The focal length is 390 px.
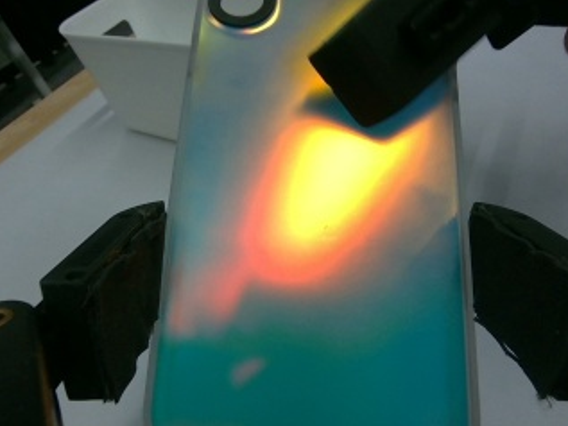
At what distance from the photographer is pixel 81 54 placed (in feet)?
0.93

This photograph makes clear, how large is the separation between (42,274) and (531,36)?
1.449 feet

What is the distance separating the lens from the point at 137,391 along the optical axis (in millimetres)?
193

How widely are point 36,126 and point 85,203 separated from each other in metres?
0.19

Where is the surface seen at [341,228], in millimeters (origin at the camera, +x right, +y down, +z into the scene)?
(12, 3, 83)

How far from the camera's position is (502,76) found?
0.32 metres

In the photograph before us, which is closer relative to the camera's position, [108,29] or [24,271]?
[24,271]

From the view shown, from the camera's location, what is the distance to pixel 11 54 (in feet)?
4.68

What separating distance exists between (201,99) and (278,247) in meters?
0.04

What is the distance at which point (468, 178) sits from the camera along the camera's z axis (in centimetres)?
25.2

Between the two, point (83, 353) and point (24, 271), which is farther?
point (24, 271)

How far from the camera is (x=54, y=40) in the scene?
77.99 inches

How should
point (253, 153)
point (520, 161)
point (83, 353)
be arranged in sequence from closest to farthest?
point (83, 353), point (253, 153), point (520, 161)

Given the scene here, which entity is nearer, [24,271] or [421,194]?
[421,194]

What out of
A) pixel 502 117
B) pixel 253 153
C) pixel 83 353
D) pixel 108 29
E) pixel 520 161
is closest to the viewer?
pixel 83 353

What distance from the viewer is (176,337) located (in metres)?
0.08

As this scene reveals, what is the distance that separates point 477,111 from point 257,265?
0.903ft

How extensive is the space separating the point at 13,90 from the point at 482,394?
7.443 ft

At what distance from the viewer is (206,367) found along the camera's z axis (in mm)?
76

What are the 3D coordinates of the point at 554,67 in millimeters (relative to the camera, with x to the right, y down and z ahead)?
(219, -118, 314)

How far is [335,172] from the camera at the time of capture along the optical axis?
0.09 m

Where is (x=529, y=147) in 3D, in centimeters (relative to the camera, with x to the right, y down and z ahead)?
(16.5, -4.4, 26.2)

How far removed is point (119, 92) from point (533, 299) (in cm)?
30.8
